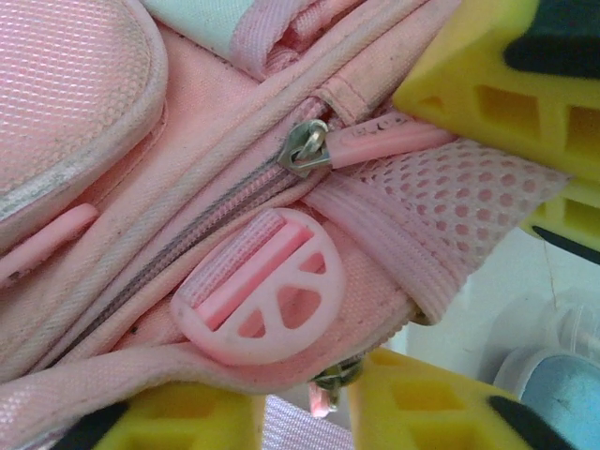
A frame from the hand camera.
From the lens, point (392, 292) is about 6.4 cm away.
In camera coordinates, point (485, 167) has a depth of 6.3 cm.
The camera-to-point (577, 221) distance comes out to 6.6 cm.
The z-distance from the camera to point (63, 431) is 5.7 cm.
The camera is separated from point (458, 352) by 19.7 cm.
